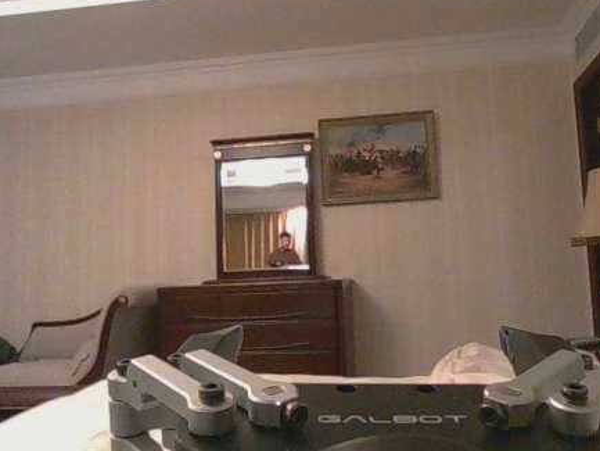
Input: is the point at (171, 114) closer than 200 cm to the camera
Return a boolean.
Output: False
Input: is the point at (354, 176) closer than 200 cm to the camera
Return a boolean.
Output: False
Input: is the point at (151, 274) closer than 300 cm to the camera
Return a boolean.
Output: False
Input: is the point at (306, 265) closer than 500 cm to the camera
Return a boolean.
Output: True
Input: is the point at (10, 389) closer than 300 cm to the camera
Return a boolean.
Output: True
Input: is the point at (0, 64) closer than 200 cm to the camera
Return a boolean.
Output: False
